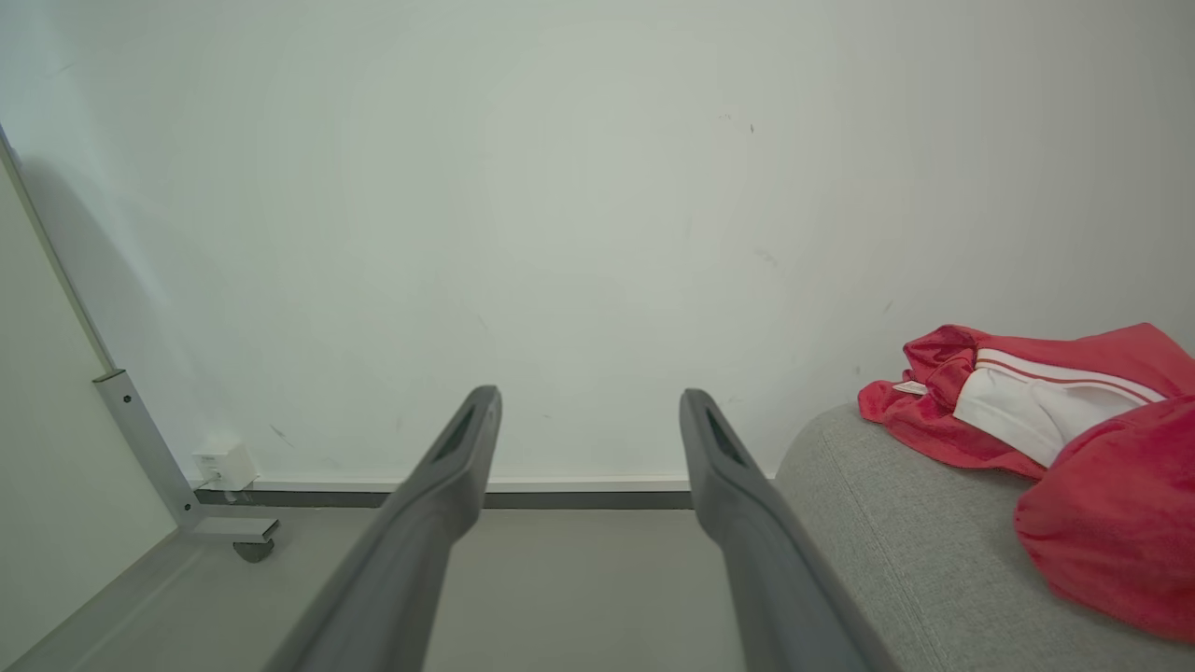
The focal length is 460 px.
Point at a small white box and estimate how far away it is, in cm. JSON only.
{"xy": [226, 465], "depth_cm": 87.0}
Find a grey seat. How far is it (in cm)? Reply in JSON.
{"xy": [906, 516], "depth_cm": 30.6}
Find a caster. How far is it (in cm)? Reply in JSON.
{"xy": [255, 552], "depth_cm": 80.1}
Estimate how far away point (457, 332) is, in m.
0.73
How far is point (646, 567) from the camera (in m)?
0.71
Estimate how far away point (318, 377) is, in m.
0.80
